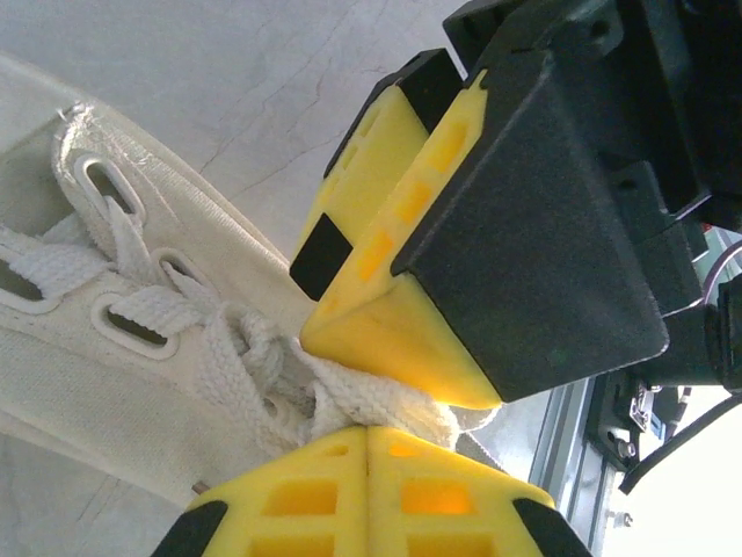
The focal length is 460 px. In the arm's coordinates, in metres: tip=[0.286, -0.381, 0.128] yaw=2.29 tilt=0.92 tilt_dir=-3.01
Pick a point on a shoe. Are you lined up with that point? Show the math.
Shoe: at (145, 356)
Going straight down, the gripper lands at: (204, 432)
Error right in the image ≈ -0.035 m
Error up in the image ≈ 0.021 m
Image right, in the arm's axes = (cos(yaw), sin(yaw)) = (cos(2.29), sin(2.29)) = (-0.659, 0.752)
Image up, in the arm's axes = (-sin(yaw), cos(yaw)) = (-0.752, -0.659)
Move = error right * image right + error up * image up = -0.035 * (-0.659, 0.752) + 0.021 * (-0.752, -0.659) = (0.007, -0.040) m
Target = tip + move = (0.286, -0.381) + (0.007, -0.040) = (0.293, -0.421) m
Length of the move = sqrt(0.007^2 + (-0.040)^2) = 0.041 m
Lined up (within 0.02 m)? 0.041 >= 0.02, so no
